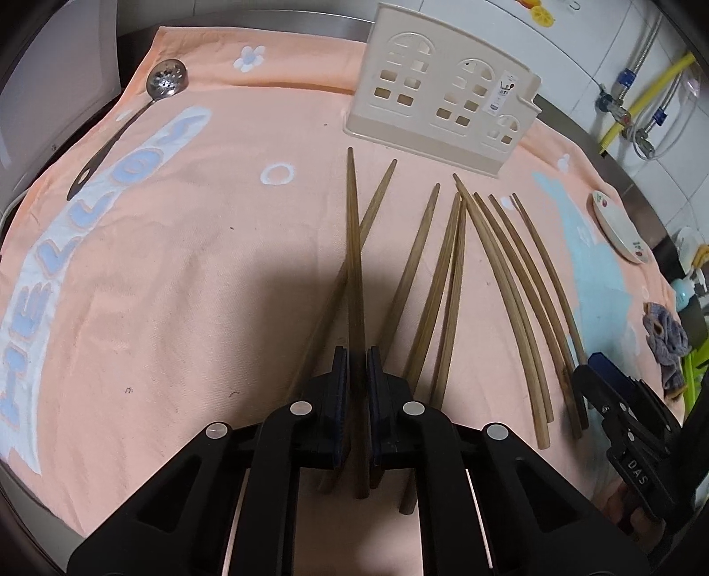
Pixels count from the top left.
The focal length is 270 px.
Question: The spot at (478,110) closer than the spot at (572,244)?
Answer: yes

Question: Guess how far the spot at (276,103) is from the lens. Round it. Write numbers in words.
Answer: twenty-five centimetres

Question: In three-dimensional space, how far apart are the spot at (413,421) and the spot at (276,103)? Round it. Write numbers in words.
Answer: thirty-three centimetres

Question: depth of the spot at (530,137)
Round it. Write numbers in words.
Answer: thirty-five centimetres

